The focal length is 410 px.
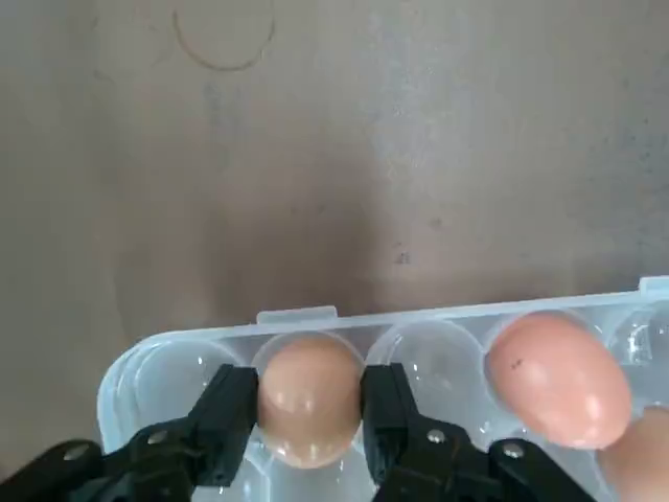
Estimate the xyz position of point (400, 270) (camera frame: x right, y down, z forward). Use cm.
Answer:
(2.8, 0.7, 18.3)

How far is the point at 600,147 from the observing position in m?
0.17

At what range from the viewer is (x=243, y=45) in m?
0.17

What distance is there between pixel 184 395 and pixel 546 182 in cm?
18.4

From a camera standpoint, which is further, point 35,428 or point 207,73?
point 35,428

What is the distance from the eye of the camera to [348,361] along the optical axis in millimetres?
133

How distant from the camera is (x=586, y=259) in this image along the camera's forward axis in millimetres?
180

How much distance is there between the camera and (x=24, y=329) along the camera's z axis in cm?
19.1

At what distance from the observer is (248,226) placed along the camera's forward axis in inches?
7.11

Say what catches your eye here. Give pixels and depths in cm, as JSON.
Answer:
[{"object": "egg", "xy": [306, 396], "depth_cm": 12.1}]

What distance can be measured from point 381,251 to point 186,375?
102 millimetres

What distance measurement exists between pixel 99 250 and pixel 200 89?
8.6cm

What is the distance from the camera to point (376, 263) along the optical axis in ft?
0.60

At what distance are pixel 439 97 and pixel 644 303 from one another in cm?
11.6

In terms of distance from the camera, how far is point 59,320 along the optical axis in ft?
0.62

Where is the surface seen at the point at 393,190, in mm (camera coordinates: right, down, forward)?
(24, -28, 177)

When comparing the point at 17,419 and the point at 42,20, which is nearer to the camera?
the point at 42,20
